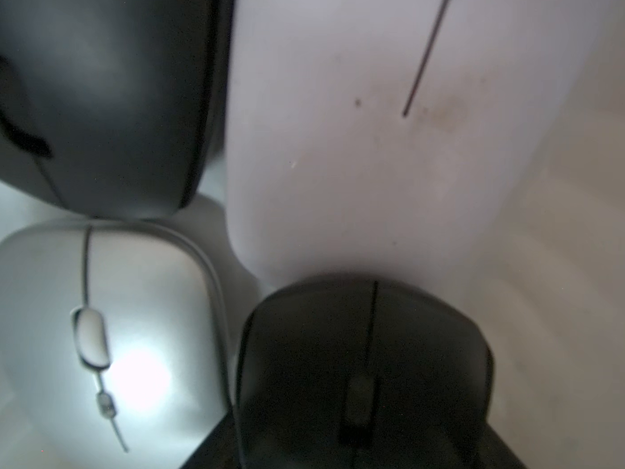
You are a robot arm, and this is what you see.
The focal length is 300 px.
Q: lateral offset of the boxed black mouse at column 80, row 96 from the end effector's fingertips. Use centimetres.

left: 4.5

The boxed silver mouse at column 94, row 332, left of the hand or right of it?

left

